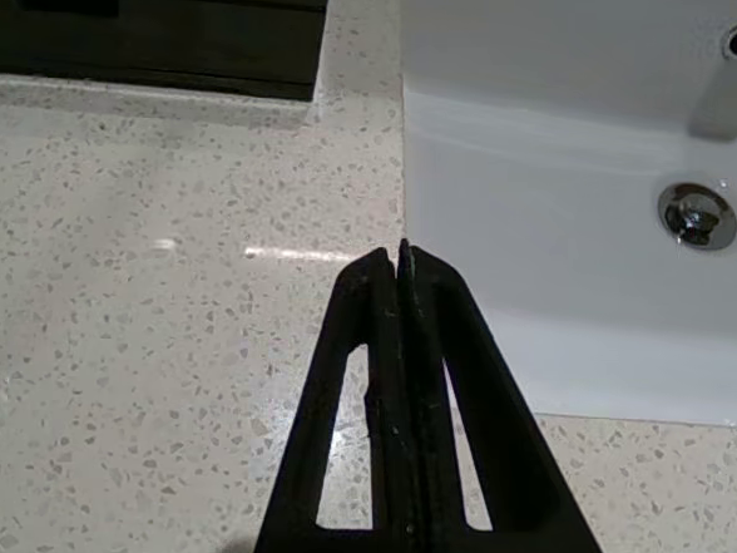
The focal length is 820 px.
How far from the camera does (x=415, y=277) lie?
123 millimetres

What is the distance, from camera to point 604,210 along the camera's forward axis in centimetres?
57.1

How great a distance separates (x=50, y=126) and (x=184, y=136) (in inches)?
2.36

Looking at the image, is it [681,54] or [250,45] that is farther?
[681,54]

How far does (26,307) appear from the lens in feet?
1.037

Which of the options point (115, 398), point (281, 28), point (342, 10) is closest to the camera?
point (115, 398)

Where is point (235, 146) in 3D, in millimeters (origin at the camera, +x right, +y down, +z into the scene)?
(-61, -59, 372)

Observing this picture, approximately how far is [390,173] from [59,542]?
210mm

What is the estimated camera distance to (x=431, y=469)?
0.092 meters

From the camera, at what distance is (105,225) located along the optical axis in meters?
0.341

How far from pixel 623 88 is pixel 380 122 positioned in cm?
25.5

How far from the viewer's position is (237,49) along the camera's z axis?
362mm

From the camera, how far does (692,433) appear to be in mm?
330

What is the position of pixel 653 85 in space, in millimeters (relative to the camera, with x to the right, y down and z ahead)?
(194, -130, 574)

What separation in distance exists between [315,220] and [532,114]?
0.901 feet

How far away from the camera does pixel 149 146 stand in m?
0.366

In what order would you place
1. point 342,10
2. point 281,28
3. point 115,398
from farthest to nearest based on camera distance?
point 342,10
point 281,28
point 115,398

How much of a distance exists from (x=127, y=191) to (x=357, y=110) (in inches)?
4.58

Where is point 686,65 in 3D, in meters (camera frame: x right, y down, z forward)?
(0.211, -0.140, 0.560)

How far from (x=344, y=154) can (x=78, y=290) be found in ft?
0.440

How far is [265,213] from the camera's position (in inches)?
14.01

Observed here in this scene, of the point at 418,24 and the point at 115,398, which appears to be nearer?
the point at 115,398
